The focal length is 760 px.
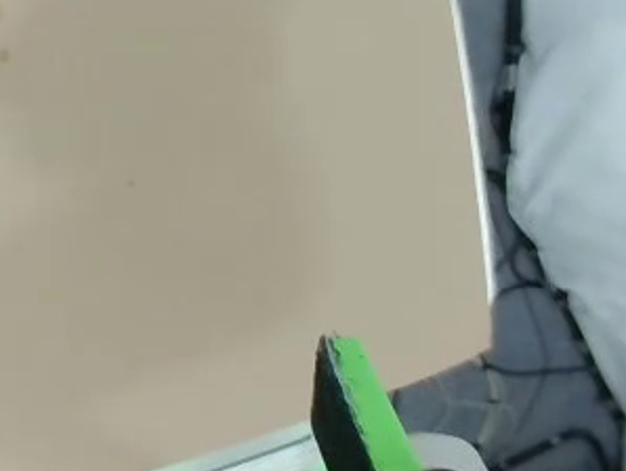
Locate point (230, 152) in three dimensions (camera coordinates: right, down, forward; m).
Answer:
(-0.042, -0.043, 0.389)

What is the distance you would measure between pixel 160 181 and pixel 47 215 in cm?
6.2

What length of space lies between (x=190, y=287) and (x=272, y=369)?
0.249 feet

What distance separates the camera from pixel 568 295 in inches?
63.88

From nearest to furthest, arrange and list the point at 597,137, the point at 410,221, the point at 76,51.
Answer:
the point at 76,51 < the point at 410,221 < the point at 597,137

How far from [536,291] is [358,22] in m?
1.335

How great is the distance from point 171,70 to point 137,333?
0.150m

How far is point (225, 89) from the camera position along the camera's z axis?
14.74 inches

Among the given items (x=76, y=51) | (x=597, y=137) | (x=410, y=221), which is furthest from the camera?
(x=597, y=137)

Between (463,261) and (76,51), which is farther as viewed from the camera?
(463,261)

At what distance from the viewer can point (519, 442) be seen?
173.7 centimetres

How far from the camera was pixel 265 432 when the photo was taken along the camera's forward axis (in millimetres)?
469

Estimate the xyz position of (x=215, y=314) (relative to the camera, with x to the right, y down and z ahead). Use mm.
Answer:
(-54, 45, 425)

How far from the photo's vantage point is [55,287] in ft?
1.295

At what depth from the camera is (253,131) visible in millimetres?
387

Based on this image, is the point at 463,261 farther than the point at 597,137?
No

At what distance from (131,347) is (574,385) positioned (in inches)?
59.65

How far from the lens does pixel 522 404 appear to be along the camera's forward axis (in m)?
1.697

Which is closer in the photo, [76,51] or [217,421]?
[76,51]

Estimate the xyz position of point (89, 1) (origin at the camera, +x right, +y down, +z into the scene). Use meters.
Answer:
(-0.105, -0.112, 0.340)

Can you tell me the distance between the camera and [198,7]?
1.163 ft

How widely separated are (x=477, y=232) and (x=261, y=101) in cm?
15.5

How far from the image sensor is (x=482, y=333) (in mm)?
479
